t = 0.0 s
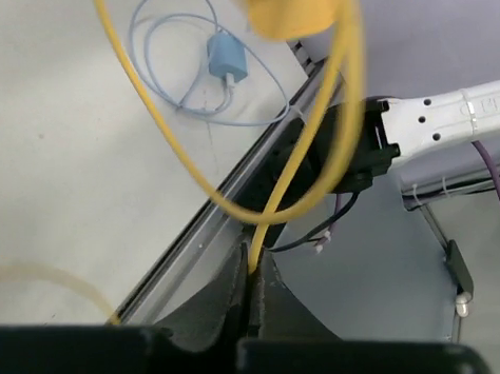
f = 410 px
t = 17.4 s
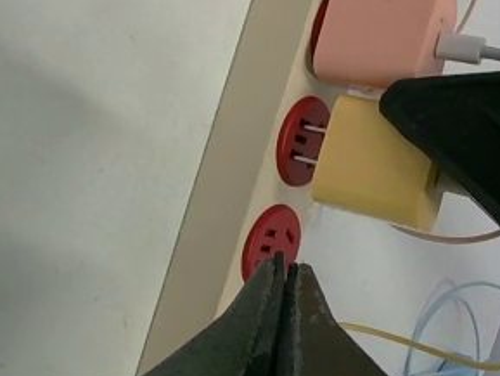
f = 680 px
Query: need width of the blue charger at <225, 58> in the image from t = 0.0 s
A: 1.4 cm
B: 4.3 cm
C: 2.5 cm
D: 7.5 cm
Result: B: 4.3 cm
